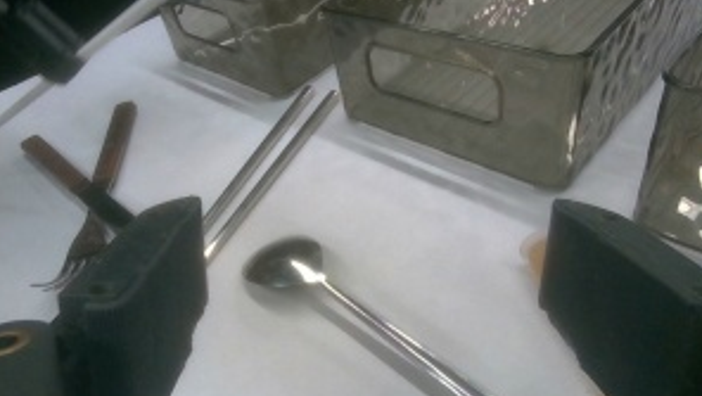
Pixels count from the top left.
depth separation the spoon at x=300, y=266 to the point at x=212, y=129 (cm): 12.2
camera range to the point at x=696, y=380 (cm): 7.0
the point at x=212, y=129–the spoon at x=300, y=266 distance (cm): 16.5
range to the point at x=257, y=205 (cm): 29.5
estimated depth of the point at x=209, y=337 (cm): 23.1
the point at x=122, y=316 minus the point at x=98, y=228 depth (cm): -23.5
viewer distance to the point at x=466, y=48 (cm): 24.2
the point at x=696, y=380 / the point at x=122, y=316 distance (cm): 7.5
